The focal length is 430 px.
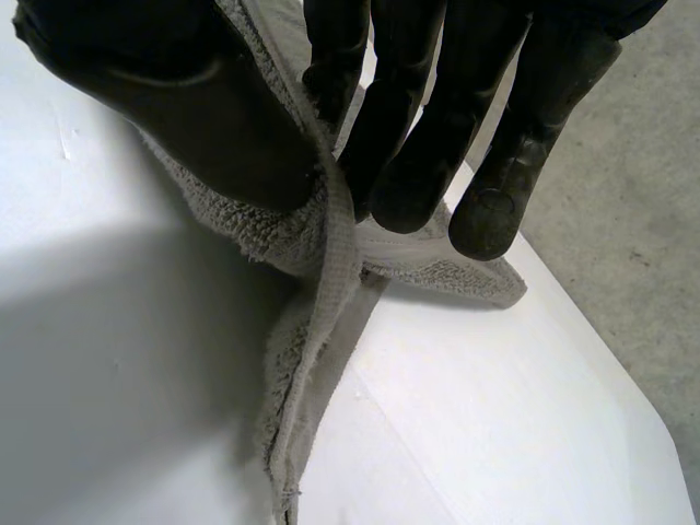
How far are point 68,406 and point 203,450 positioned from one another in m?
0.043

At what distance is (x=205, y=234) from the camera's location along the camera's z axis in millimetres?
192

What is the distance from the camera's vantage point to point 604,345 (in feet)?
2.087

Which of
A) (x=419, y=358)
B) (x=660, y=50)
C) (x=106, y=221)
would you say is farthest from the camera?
(x=660, y=50)

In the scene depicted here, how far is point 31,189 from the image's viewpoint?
150mm

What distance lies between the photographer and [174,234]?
18.1cm

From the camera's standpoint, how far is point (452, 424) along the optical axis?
0.239 metres

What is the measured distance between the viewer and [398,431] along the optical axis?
20.7cm

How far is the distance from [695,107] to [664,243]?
0.176 m

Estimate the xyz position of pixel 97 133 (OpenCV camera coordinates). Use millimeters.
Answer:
(-106, -53, 183)

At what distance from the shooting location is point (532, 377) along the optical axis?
1.178 ft

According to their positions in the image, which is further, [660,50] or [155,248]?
[660,50]

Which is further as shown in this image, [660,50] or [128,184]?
[660,50]

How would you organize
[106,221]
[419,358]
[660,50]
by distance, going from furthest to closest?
1. [660,50]
2. [419,358]
3. [106,221]

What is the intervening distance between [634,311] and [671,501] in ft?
0.856

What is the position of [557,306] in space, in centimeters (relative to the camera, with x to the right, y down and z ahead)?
(28.1, 6.4, 57.1)

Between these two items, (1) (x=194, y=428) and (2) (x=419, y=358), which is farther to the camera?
(2) (x=419, y=358)

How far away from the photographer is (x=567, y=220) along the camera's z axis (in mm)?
640

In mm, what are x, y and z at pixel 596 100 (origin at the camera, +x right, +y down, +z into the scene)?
(347, -220, 592)

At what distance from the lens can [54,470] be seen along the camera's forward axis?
0.113 meters

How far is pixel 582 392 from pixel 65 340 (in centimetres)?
45.6

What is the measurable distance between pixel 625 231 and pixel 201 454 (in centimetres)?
65.1

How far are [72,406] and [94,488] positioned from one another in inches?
0.93
